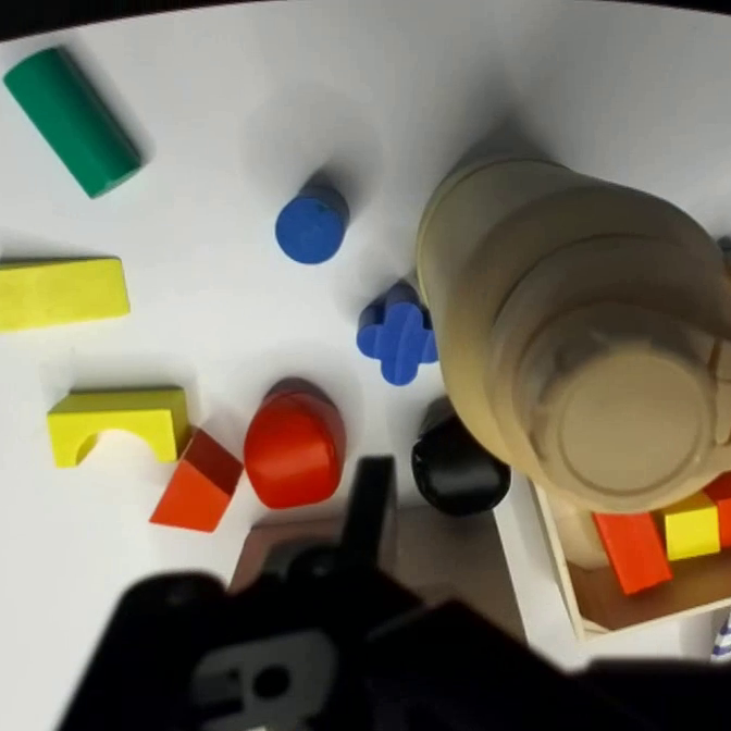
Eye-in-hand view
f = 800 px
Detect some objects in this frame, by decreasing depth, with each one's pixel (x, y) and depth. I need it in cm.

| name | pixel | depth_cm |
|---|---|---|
| yellow rectangular block | [691, 525] | 45.0 |
| red block | [632, 544] | 43.1 |
| red block | [203, 482] | 41.6 |
| yellow arch block | [158, 417] | 41.4 |
| red block | [294, 444] | 40.4 |
| blue cross-shaped block | [395, 331] | 39.0 |
| green cylinder block | [50, 88] | 36.0 |

